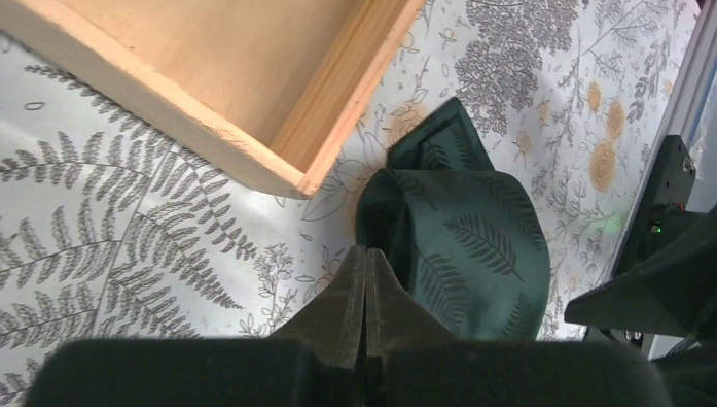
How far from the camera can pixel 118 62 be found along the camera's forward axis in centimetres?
11.2

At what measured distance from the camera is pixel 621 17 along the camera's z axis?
343 millimetres

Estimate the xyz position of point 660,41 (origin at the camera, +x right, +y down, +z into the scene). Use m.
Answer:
(0.276, -0.147, 0.387)

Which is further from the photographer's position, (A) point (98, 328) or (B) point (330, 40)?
(B) point (330, 40)

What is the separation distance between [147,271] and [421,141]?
139 mm

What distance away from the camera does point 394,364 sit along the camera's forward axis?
0.04 metres

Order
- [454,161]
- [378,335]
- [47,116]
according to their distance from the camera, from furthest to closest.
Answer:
[454,161] > [47,116] > [378,335]

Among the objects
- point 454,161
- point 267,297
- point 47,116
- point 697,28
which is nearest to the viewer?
point 47,116

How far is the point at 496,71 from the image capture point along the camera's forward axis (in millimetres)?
264

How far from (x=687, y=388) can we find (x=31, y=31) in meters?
0.28

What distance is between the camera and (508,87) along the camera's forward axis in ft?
0.89

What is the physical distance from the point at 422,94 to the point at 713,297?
0.625 ft

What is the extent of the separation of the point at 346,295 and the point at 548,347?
0.07 m

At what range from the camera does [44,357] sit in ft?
0.49

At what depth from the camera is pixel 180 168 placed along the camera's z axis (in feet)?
0.55

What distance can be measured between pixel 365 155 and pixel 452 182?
0.05 meters

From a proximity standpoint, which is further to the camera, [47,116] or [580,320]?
[580,320]

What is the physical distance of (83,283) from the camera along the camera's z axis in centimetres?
15.5

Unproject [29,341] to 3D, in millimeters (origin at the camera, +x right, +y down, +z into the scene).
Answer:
(-108, 45, 148)

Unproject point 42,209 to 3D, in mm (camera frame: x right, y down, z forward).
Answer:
(-103, 2, 147)

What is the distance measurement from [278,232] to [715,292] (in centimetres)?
23.0

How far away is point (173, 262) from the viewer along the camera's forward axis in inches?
6.71
